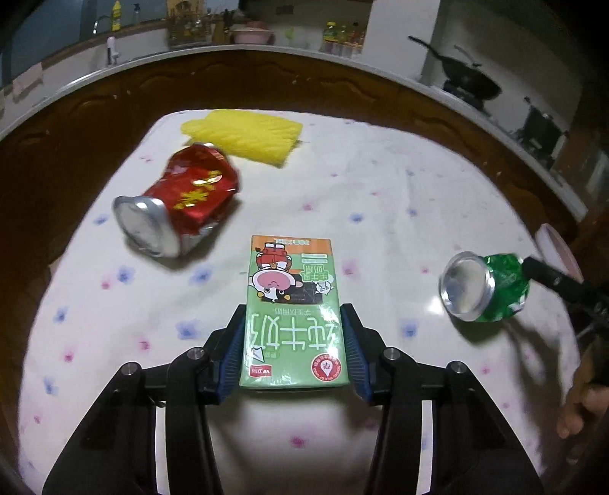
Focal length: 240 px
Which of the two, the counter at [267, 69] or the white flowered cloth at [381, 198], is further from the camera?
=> The counter.
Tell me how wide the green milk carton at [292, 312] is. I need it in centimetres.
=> About 4.5 centimetres.
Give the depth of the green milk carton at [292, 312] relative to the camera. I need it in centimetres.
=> About 10.8 centimetres.
